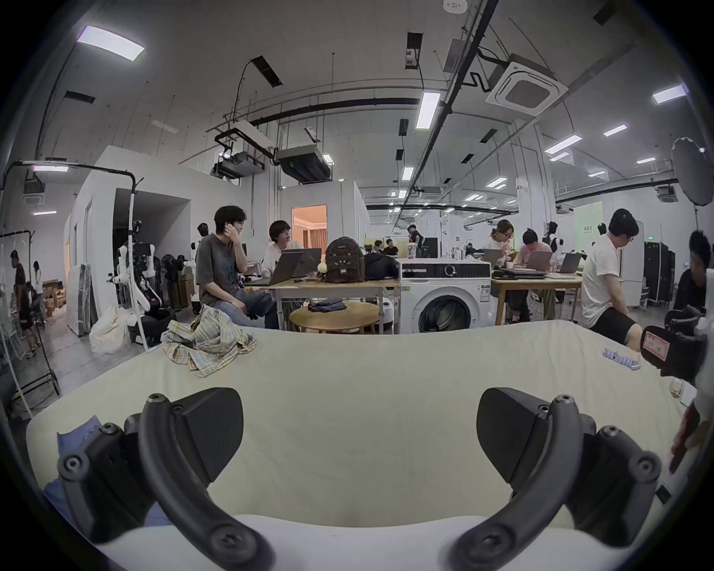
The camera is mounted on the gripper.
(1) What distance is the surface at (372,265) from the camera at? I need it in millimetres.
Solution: Roughly 1319 mm.
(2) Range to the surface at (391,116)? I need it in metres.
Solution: Roughly 4.898 m.
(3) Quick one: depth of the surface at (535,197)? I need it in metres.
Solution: Roughly 4.347 m.
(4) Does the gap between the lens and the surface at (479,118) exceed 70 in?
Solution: Yes.
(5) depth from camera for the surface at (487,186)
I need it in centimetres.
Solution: Roughly 638.1 cm.
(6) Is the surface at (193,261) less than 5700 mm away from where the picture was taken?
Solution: Yes.
